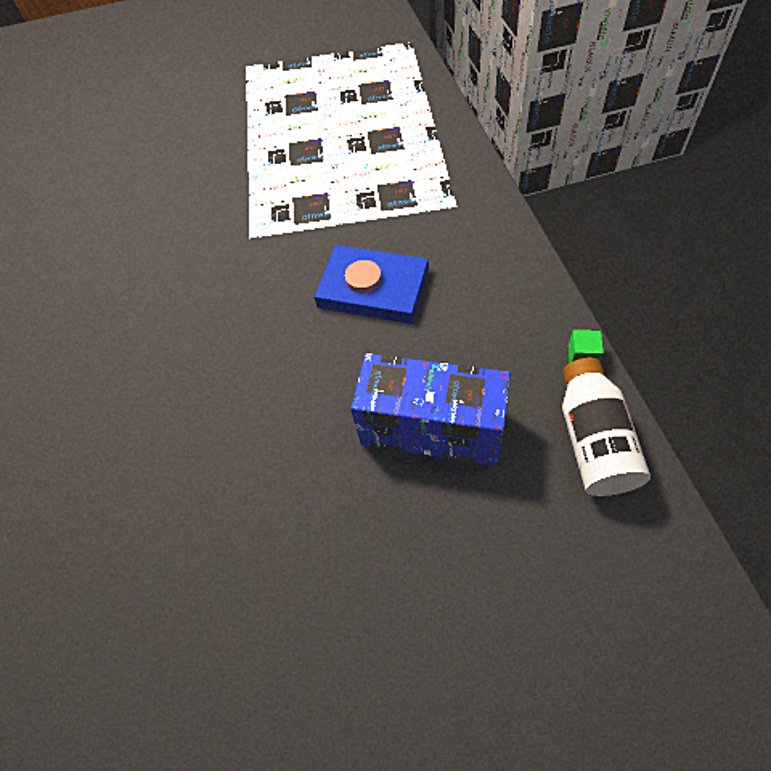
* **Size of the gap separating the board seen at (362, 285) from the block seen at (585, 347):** 0.136 metres
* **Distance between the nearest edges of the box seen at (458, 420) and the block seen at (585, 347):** 0.071 metres
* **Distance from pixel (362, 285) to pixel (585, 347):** 0.197 metres
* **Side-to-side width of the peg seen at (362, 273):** 0.032 metres
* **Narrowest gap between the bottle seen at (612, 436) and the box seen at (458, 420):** 0.043 metres
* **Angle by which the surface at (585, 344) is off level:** 2°
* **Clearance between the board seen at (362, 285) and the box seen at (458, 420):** 0.075 metres
